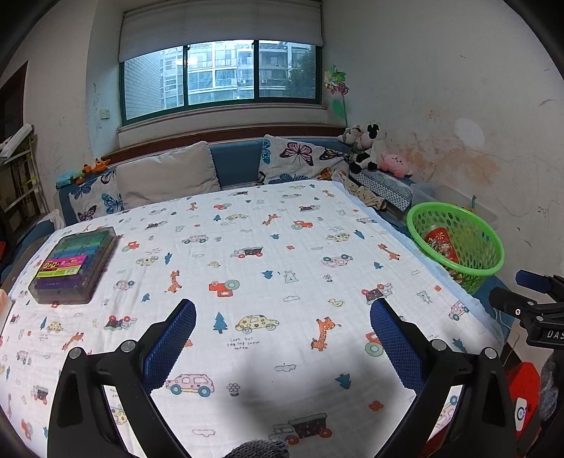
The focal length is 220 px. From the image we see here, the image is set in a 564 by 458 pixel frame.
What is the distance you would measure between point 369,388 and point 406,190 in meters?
1.125

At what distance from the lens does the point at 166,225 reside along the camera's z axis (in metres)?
0.462

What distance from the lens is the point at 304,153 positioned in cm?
126.8

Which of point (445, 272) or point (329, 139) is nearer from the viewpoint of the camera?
point (445, 272)

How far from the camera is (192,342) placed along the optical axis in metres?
0.224

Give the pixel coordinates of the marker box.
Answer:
(74,264)

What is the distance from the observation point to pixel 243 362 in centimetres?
20.7

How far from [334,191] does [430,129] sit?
920 mm

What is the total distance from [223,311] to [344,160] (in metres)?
1.361

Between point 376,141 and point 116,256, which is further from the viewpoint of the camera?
point 376,141

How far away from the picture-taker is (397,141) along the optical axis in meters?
1.205

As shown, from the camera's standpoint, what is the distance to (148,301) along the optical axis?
0.903ft

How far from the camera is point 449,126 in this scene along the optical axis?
31.01 inches

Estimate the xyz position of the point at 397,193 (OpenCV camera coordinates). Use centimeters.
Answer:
(65.5, -26.5, 108.5)

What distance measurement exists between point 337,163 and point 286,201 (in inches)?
36.93

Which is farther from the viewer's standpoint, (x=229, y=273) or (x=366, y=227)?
(x=366, y=227)

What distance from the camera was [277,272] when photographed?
1.093 feet

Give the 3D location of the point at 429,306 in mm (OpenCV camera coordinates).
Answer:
(219, 98, 256)
